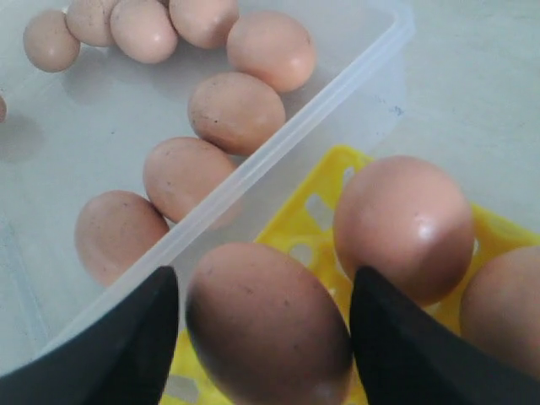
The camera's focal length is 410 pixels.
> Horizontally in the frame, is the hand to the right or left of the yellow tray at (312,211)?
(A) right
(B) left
B
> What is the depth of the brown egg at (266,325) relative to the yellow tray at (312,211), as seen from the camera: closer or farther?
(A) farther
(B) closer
B
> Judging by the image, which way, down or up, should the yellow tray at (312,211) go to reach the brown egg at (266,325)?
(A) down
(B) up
A
